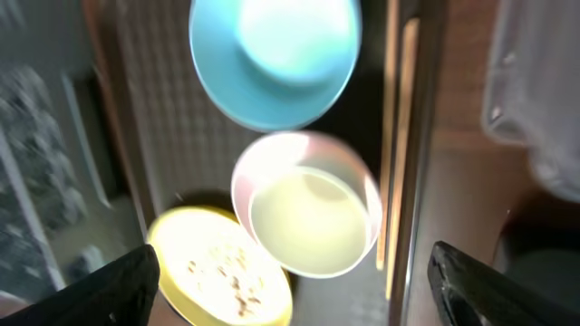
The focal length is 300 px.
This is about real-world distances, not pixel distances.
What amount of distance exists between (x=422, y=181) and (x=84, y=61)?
0.35 meters

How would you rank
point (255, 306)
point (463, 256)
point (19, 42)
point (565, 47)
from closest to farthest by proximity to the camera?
point (463, 256)
point (565, 47)
point (19, 42)
point (255, 306)

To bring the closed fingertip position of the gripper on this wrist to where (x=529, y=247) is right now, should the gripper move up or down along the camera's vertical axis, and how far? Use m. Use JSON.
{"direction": "down", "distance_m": 0.025}

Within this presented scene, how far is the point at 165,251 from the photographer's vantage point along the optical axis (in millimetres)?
367

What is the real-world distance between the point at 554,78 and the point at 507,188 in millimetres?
79

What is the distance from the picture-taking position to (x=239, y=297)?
0.35 metres

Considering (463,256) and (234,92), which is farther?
(234,92)

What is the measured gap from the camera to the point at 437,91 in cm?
21.1

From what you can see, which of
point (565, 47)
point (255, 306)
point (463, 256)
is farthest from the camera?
point (255, 306)

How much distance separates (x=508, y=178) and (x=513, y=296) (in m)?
0.19

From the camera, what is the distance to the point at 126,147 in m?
0.33

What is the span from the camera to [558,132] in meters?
0.19

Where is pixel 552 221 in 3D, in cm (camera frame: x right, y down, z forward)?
(19.1, 4.3, 21.0)

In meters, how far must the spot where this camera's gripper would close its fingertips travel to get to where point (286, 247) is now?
0.11

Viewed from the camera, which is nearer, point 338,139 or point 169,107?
point 338,139

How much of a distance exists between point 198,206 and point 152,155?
0.251ft

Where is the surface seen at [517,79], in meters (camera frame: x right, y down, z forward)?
(0.149, -0.054, 0.189)

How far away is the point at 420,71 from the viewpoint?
20.8 cm

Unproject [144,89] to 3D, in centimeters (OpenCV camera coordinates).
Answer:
(-14.7, -7.5, 30.1)

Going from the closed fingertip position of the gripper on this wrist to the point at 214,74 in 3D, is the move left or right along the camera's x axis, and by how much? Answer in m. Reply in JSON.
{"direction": "left", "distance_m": 0.055}

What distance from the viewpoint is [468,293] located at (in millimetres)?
75

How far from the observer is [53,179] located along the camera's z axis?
0.28 m

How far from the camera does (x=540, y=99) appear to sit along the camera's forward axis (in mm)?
188

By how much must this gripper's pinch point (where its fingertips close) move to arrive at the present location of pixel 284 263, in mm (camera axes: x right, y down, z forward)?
(-2, 35, 105)

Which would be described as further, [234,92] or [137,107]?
[137,107]

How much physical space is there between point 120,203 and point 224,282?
0.507 feet

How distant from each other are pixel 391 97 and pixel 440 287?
0.525 feet
